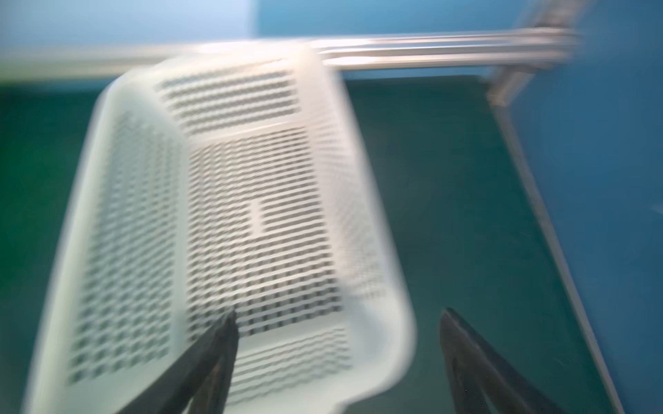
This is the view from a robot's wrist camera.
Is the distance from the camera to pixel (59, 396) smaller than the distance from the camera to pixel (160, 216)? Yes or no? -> Yes
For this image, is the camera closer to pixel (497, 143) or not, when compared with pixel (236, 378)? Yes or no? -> No
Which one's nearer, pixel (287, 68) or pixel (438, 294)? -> pixel (438, 294)
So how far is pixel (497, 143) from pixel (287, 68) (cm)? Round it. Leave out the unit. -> 33
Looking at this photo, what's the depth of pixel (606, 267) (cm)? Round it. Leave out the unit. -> 27
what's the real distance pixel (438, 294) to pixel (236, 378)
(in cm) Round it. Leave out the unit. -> 24
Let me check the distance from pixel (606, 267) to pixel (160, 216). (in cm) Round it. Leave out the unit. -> 53
